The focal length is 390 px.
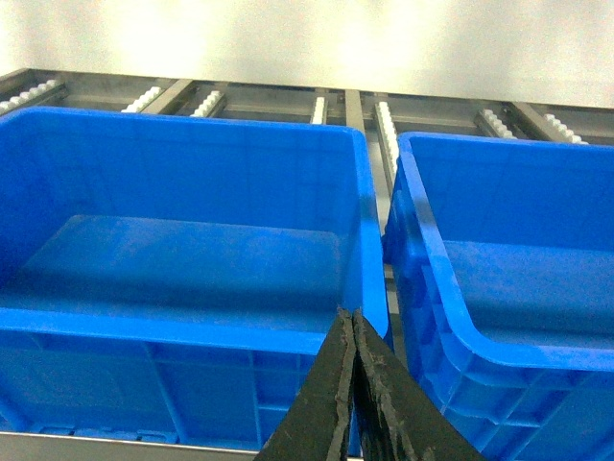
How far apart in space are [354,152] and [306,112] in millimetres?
682

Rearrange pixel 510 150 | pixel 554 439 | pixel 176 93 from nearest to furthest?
pixel 554 439
pixel 510 150
pixel 176 93

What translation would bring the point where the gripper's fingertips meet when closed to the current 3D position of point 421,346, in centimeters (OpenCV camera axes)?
(7.9, 6.4, 21.1)

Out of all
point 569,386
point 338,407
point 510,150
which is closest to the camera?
point 338,407

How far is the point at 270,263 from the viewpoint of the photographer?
50.2 centimetres

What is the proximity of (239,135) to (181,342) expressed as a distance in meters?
0.314

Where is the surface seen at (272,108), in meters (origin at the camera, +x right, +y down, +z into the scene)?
(-0.111, -0.363, 1.062)

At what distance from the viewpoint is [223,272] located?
1.604ft

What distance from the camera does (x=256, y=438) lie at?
0.302m

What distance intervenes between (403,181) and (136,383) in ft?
1.006

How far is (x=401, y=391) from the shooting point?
7.2 cm

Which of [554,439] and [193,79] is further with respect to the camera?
[193,79]

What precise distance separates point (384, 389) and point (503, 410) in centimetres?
22.3

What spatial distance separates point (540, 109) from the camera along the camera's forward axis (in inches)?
39.89

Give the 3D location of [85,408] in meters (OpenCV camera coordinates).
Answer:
(-0.174, 0.130, 0.294)

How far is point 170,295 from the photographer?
0.460 m

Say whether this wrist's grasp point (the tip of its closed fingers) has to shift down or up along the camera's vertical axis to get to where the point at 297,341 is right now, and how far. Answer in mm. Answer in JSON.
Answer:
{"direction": "down", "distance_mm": 34}

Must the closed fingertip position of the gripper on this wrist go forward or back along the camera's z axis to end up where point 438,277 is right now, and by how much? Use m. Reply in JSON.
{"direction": "forward", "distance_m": 0.166}

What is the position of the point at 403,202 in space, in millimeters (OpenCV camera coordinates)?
(93, -39, 399)

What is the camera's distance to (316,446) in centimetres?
6.1

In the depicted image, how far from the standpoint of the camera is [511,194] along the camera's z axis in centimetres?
50.7

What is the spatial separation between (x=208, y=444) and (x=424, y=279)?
8.63 inches

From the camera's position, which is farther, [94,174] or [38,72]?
[38,72]

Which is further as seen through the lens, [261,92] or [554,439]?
[261,92]

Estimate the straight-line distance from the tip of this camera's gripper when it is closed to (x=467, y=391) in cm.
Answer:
18.7

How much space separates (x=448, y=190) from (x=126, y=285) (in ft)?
1.391

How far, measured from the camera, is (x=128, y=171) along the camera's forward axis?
1.664 feet
